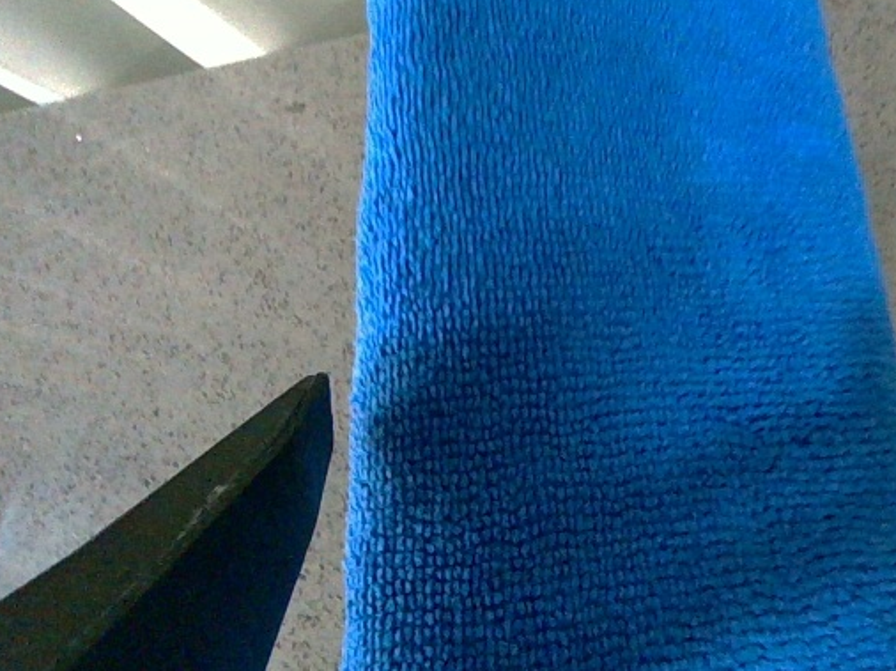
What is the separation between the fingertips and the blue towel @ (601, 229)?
32 millimetres
